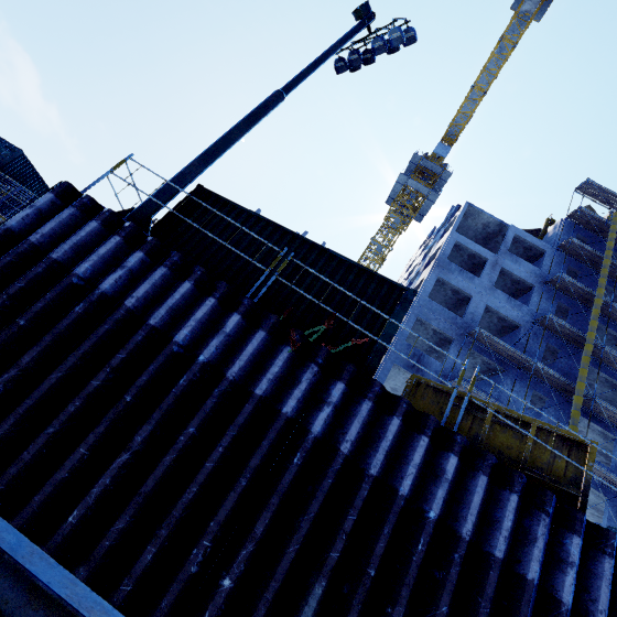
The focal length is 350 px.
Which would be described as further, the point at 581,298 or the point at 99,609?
the point at 581,298

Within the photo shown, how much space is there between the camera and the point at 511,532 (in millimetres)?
5178

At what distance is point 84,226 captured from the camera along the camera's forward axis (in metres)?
6.08

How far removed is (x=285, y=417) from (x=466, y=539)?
299 cm

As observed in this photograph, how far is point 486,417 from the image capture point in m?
7.60

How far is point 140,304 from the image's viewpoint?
18.6 ft

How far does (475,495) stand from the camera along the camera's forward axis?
5.22 m

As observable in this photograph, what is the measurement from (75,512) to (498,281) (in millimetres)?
31738

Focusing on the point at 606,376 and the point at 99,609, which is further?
the point at 606,376

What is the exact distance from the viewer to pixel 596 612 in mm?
4872

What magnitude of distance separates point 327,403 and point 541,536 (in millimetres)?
3538

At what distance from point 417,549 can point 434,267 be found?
24.0 m

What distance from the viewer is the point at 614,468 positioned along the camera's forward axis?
73.2 feet

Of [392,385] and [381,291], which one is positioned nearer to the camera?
[381,291]

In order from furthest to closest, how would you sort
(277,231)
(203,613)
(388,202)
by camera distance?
(388,202) → (277,231) → (203,613)

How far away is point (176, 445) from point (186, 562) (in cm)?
135

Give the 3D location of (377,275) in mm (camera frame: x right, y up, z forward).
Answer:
(1533, 737, 7839)

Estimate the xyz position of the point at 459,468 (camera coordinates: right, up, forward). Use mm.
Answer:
(2313, -2440, 5463)

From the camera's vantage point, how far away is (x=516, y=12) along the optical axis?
35577mm

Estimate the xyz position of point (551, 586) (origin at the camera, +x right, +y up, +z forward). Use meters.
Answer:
(3.35, -3.82, 4.98)

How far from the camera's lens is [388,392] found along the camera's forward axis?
5.79 metres

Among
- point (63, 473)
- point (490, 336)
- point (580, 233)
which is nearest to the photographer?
point (63, 473)

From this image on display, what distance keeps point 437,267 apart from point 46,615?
89.4 feet
